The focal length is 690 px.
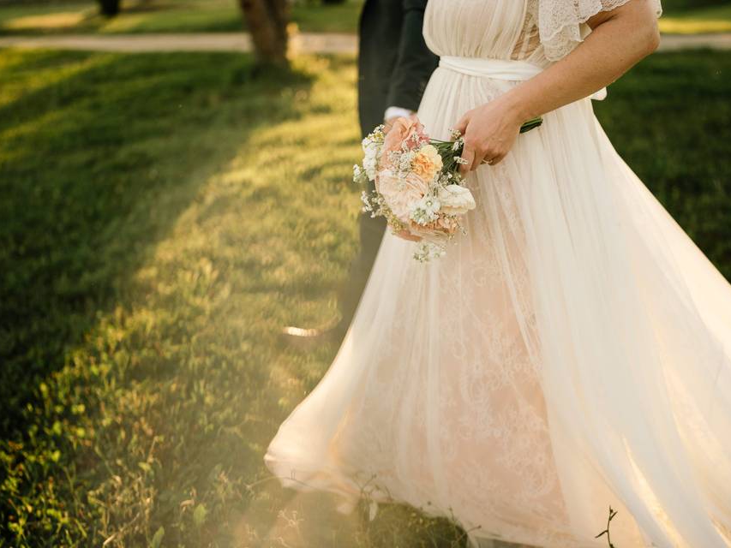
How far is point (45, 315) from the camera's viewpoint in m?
4.16

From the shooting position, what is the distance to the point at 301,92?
864 centimetres

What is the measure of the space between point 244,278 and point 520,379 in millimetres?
2492

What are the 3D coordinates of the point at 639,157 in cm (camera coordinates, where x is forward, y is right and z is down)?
(561, 222, -94)

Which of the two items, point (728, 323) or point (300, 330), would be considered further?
point (300, 330)

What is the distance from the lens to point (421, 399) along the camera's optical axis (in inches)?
92.9

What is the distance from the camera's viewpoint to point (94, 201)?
18.9 feet

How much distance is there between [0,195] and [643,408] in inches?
230

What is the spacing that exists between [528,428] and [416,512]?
0.57 metres

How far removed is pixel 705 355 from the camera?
2161 millimetres

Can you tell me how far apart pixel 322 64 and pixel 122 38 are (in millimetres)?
7580

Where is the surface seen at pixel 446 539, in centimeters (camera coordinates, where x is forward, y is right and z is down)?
(239, 28, 91)

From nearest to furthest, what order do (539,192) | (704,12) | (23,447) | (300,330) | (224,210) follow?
(539,192) → (23,447) → (300,330) → (224,210) → (704,12)

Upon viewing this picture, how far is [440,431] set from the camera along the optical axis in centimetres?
232

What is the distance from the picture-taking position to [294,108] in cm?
800

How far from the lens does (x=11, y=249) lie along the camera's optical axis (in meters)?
5.00

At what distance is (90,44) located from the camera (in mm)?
14793

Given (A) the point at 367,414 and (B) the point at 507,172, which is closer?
(B) the point at 507,172

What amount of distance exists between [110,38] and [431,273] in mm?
15838

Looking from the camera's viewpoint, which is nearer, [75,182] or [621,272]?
[621,272]

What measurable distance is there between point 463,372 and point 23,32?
1958 centimetres

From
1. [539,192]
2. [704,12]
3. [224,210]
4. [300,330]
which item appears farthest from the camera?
[704,12]

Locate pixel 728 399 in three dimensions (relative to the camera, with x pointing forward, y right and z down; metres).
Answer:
(2.15, 1.12, 0.39)
